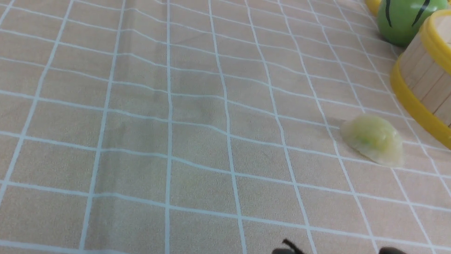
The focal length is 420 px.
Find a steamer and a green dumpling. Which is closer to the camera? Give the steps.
Steamer: at (433, 80), depth ≈ 40.6 cm
Green dumpling: at (373, 139), depth ≈ 35.2 cm
Depths: 35.2 < 40.6
Closer to the camera: green dumpling
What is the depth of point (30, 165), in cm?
25.4
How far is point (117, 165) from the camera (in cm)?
27.2
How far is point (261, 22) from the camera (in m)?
0.484
